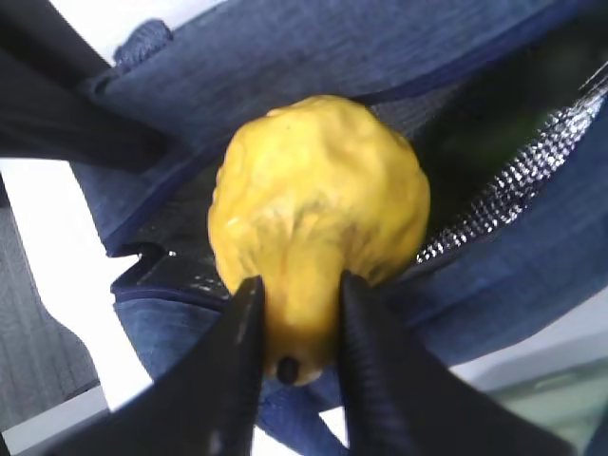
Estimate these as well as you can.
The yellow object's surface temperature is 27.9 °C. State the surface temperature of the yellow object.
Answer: The yellow object's surface temperature is 27.9 °C.
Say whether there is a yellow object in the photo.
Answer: Yes, there is.
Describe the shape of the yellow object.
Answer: It is rounded and bulbous, narrowing toward a dark tip at the bottom.
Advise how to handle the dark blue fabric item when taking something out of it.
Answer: Hold its opening wide and lift the contents out slowly so the fabric doesn't snag.
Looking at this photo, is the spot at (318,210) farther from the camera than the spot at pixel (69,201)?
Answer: no
